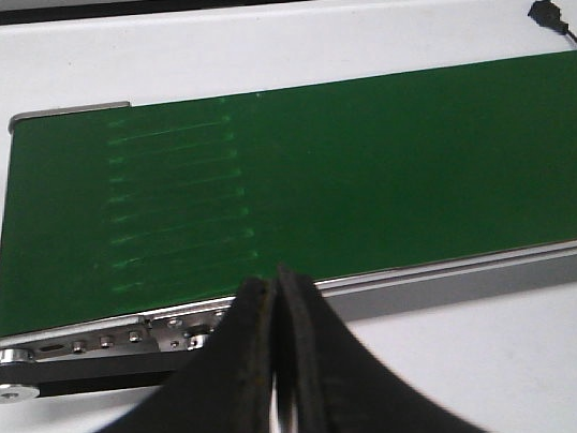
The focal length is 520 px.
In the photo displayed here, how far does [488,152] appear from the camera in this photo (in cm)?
34.9

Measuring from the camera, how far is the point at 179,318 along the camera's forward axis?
28.7 centimetres

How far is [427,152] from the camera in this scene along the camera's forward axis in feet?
1.14

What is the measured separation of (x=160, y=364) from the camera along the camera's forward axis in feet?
0.94

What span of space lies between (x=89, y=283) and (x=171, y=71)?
25.1cm

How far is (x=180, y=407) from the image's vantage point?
6.6cm

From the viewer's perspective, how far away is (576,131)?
1.189 ft

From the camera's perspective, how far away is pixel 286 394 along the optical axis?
4.04 inches

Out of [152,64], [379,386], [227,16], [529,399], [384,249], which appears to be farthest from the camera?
[227,16]

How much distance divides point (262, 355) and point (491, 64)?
0.37 m

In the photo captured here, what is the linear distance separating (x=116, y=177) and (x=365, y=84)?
18.4 cm

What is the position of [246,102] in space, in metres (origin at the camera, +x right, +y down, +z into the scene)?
(-0.029, -0.080, 0.362)

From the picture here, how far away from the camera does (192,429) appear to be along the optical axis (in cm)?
6.2

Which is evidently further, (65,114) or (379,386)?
(65,114)

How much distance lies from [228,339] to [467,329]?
12.25 inches

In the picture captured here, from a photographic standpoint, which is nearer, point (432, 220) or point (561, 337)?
point (432, 220)

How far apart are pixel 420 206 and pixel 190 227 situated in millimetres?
141

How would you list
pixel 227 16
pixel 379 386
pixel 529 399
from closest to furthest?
pixel 379 386, pixel 529 399, pixel 227 16

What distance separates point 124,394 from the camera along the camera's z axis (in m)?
0.33

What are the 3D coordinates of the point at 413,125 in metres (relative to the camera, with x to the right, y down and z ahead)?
(0.085, -0.062, 0.358)

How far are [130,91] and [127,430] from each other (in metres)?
0.44

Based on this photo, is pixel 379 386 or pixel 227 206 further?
pixel 227 206

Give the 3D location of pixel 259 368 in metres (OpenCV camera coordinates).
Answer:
(-0.004, 0.022, 0.078)
